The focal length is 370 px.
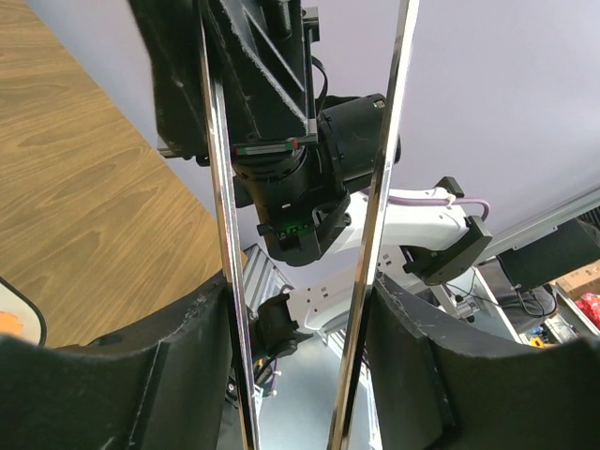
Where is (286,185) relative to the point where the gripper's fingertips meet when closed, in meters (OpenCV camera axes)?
(-0.011, -0.049, 0.123)

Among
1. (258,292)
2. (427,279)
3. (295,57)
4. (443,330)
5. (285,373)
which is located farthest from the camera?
(258,292)

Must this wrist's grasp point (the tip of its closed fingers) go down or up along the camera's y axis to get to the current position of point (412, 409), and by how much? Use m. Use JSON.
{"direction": "down", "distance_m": 0.022}

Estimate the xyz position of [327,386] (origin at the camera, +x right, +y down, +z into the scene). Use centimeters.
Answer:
(5.7, 37.1, 85.2)

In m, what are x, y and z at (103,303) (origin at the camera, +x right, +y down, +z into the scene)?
(-0.260, 0.098, 0.474)

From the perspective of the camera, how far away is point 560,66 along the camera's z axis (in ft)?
2.19

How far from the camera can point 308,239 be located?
11.91 inches

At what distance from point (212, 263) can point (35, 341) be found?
1.201 ft

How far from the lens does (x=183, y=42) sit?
0.12 metres

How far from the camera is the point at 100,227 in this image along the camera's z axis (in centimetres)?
53.3

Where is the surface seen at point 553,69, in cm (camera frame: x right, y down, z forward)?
(46.2, -29.2, 66.9)

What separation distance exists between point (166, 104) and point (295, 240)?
0.537ft

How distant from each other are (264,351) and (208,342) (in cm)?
48.2

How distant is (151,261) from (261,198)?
14.89 inches

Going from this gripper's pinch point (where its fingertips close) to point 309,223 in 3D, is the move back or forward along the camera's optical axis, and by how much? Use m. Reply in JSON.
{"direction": "forward", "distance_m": 0.149}

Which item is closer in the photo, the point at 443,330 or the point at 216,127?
the point at 443,330

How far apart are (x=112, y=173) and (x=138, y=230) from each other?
4.25 inches

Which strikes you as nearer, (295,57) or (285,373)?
(295,57)

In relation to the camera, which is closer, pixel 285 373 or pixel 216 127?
pixel 216 127

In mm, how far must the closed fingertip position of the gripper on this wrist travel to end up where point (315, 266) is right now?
793

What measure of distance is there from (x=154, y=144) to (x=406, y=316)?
0.79 metres

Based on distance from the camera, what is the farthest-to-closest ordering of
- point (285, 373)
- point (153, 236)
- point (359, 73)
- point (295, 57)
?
point (285, 373)
point (359, 73)
point (153, 236)
point (295, 57)

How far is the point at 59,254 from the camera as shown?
0.46 meters

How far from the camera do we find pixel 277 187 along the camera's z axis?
0.27 m

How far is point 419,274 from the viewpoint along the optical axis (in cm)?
47.5

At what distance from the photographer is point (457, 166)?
0.77 m

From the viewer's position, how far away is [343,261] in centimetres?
92.9
